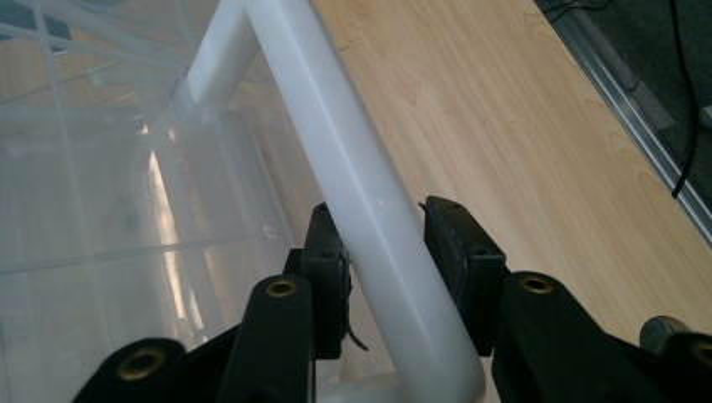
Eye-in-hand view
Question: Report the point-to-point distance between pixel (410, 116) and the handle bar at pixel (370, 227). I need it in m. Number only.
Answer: 0.307

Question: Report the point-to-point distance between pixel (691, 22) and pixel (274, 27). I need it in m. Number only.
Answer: 1.646

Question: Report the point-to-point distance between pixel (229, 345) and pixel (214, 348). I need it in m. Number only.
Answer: 0.003

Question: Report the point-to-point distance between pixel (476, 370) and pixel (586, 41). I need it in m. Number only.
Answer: 1.432

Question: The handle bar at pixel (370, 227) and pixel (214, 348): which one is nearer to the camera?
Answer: pixel (214, 348)

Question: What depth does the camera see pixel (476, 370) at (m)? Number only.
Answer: 0.076

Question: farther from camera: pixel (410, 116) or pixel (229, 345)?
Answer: pixel (410, 116)

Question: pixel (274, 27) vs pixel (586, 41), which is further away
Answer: pixel (586, 41)

